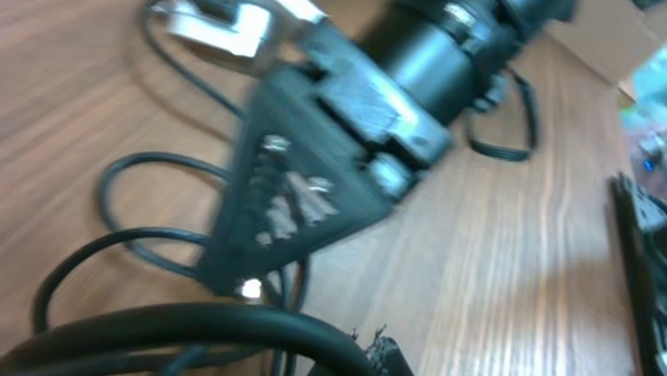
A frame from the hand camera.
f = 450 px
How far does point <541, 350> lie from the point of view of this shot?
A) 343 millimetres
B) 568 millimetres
A) 343 millimetres
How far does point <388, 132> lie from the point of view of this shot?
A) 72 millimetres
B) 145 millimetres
B) 145 millimetres
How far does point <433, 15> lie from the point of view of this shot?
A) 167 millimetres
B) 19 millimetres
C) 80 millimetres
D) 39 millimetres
A) 167 millimetres
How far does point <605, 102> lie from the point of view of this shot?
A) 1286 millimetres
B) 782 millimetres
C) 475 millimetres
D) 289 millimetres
B) 782 millimetres
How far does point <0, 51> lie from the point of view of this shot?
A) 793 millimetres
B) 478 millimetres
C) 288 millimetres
C) 288 millimetres
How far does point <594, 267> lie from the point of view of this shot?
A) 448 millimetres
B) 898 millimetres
A) 448 millimetres
